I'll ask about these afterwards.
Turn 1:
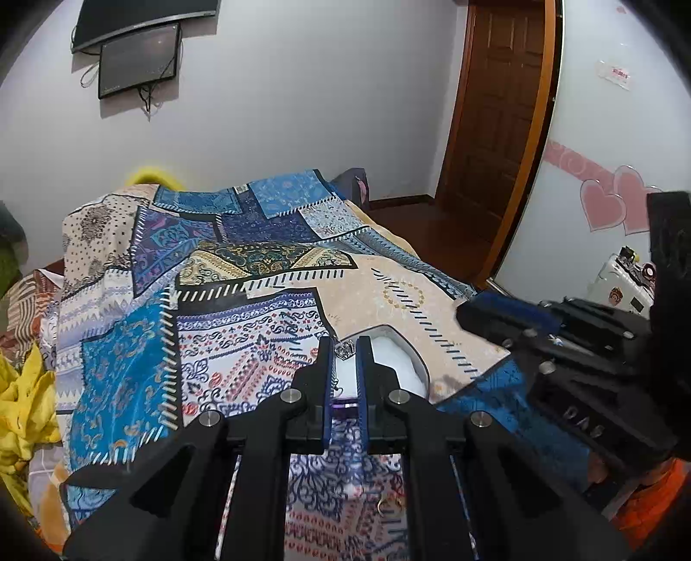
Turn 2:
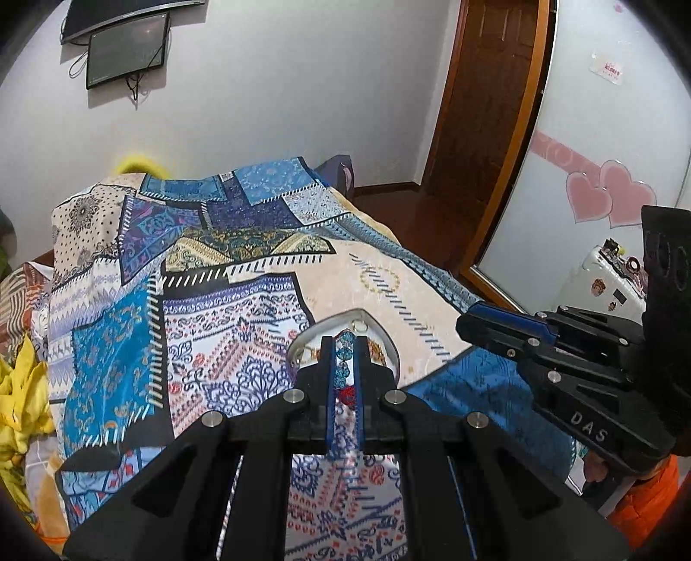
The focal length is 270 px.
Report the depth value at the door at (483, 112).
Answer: 1.394 m
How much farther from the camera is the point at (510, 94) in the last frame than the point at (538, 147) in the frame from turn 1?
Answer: 0.384 m
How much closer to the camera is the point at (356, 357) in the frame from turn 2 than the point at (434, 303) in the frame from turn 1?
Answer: 0.218 m
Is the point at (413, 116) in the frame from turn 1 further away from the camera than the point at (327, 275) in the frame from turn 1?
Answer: Yes
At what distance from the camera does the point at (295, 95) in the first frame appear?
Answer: 1.144 m
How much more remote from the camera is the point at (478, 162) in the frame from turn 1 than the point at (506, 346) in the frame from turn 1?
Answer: 1.526 m
